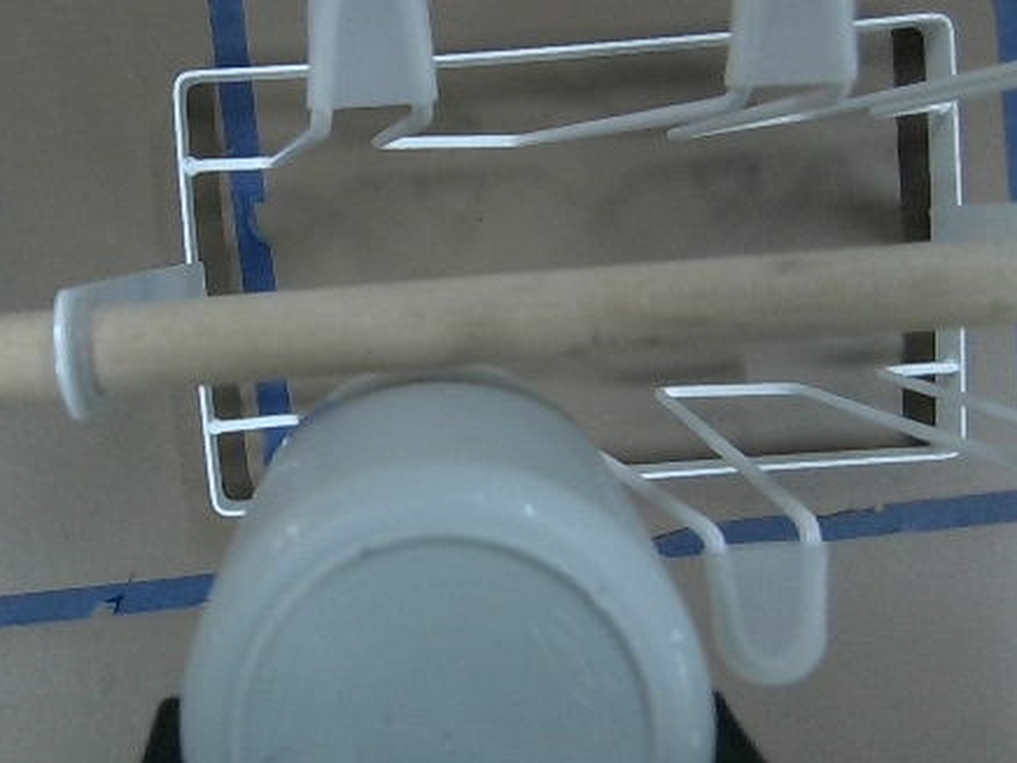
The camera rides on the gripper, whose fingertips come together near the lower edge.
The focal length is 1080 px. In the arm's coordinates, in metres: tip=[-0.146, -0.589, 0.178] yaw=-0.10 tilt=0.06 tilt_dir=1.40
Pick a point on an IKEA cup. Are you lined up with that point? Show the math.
IKEA cup: pixel (446, 661)
Going straight down, the gripper lands at: (438, 753)
Error right in the picture ≈ 0.000 m
Error up in the picture ≈ 0.021 m
Picture right, in the arm's axes = (cos(yaw), sin(yaw)) = (cos(-0.10), sin(-0.10)) = (0.995, -0.100)
Picture up, in the arm's axes = (-sin(yaw), cos(yaw)) = (0.100, 0.995)
Move = error right × picture right + error up × picture up = 0.000 × (0.995, -0.100) + 0.021 × (0.100, 0.995) = (0.002, 0.021) m
Goal = tip + move = (-0.146, -0.589) + (0.002, 0.021) = (-0.144, -0.568) m
Distance to move = √(0.002² + 0.021²) = 0.021 m
Lined up (within 0.02 m)? 0.021 ≥ 0.02, so no
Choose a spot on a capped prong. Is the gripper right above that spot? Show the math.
Capped prong: pixel (763, 612)
Going straight down, the gripper lands at: (438, 753)
Error right in the picture ≈ 0.057 m
Error up in the picture ≈ 0.015 m
Picture right, in the arm's axes = (cos(yaw), sin(yaw)) = (cos(-0.10), sin(-0.10)) = (0.995, -0.100)
Picture up, in the arm's axes = (-sin(yaw), cos(yaw)) = (0.100, 0.995)
Move = error right × picture right + error up × picture up = 0.057 × (0.995, -0.100) + 0.015 × (0.100, 0.995) = (0.058, 0.009) m
Goal = tip + move = (-0.146, -0.589) + (0.058, 0.009) = (-0.088, -0.580) m
Distance to move = √(0.058² + 0.009²) = 0.059 m
Lined up (within 0.02 m)? 0.059 ≥ 0.02, so no
